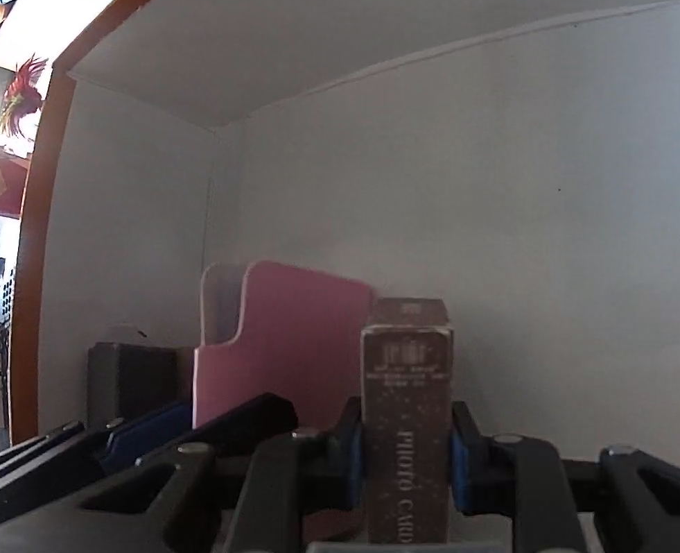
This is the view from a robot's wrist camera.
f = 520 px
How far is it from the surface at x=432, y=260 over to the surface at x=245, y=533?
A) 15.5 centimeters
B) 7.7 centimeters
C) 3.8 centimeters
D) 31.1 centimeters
A
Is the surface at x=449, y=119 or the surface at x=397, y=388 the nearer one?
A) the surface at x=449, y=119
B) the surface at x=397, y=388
B
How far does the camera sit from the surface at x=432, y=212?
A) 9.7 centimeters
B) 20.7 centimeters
B
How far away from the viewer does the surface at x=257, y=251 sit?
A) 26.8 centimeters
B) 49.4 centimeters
A
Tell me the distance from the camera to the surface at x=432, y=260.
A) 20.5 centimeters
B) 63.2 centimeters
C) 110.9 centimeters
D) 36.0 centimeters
A
